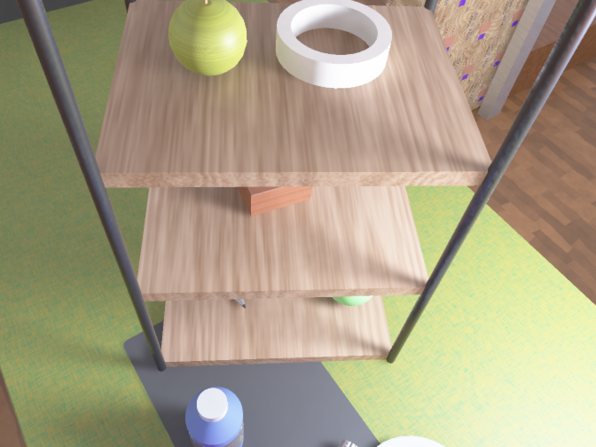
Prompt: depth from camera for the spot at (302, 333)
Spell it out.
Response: sixty-eight centimetres

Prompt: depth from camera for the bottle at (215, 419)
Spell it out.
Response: fifty-one centimetres

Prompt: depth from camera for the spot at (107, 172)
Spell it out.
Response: thirty-seven centimetres

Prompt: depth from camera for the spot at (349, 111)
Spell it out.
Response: forty-three centimetres

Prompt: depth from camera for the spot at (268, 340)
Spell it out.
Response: sixty-eight centimetres

